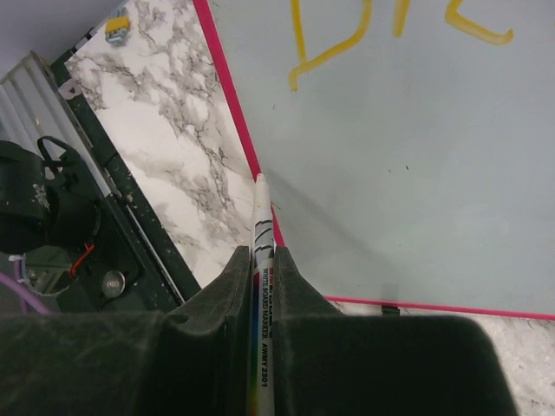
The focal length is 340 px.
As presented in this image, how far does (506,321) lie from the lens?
0.887ft

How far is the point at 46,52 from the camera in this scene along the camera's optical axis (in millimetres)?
506

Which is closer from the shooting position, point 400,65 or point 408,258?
point 400,65

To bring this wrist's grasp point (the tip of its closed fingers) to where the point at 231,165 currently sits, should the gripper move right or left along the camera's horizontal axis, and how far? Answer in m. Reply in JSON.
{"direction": "left", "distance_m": 0.046}

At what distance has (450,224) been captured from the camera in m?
0.194

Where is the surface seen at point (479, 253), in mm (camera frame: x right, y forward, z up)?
(124, 210, -27)

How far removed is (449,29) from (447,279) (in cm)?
17.4

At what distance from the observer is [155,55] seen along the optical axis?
1.411 ft

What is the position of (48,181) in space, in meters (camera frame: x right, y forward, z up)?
(-0.286, 0.417, 0.035)

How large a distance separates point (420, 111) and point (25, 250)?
0.360 m

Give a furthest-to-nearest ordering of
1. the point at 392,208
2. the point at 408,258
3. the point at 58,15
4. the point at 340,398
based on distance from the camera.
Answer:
the point at 58,15, the point at 408,258, the point at 392,208, the point at 340,398

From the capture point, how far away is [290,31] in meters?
0.133

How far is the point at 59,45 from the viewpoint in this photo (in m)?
0.507

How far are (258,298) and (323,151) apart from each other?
8.7 cm

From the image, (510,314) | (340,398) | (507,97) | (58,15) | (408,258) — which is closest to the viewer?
(340,398)

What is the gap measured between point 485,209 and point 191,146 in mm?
303

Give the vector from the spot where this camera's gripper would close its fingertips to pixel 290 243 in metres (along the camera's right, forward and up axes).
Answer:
(0.014, 0.093, -0.004)

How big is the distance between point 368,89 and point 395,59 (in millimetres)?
16

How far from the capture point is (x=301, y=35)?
133 millimetres

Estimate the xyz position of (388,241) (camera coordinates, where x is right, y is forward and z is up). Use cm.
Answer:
(6.9, 21.8, -2.0)

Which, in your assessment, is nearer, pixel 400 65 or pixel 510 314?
pixel 400 65

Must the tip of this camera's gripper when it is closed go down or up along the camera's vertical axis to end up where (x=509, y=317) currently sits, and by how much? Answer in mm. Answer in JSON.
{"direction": "down", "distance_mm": 67}

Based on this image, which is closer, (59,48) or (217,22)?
(217,22)

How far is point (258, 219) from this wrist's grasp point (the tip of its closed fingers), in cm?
1.6

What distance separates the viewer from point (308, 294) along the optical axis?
0.091 m

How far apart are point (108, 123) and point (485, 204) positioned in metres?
0.424

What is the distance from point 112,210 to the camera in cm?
39.7
